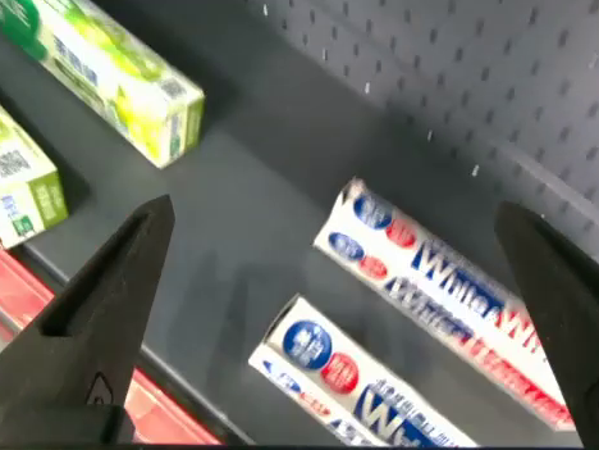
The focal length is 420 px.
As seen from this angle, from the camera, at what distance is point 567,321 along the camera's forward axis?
0.088 meters

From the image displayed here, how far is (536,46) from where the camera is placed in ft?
0.942

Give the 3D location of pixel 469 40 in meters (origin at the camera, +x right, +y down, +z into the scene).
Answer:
(0.127, -0.138, 0.310)

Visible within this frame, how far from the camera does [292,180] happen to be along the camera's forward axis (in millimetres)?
324

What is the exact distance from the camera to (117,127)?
29.7cm

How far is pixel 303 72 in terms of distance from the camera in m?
0.386

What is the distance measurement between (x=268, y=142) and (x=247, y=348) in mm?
161

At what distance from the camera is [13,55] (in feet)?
1.007

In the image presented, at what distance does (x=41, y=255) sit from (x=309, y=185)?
0.605 feet

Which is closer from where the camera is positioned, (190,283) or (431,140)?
(190,283)

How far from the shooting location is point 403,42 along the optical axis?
1.111 feet

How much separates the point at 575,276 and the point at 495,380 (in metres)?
0.234

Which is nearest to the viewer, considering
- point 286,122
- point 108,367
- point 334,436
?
point 108,367

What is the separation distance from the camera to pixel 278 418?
246 millimetres

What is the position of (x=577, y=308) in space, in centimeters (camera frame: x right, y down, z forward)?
(5.7, 1.7, 8.4)

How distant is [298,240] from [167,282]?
0.309 feet

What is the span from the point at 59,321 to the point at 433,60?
333 mm

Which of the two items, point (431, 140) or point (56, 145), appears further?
point (431, 140)

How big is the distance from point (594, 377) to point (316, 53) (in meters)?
0.366

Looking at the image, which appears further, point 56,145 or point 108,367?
point 56,145

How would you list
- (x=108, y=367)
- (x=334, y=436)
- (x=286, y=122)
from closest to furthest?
(x=108, y=367)
(x=334, y=436)
(x=286, y=122)

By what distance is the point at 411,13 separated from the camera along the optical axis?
1.056 feet

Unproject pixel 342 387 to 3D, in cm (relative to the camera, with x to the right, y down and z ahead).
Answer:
(2.2, 8.5, 21.8)
